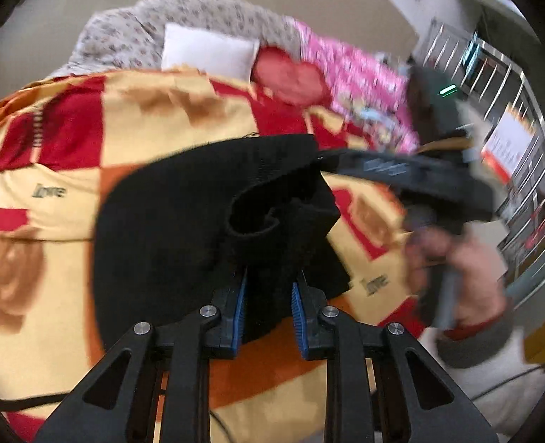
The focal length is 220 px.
larger camera distance point (138, 111) or point (311, 123):
point (311, 123)
depth to point (118, 231):
155 millimetres
depth to point (97, 183):
199 millimetres
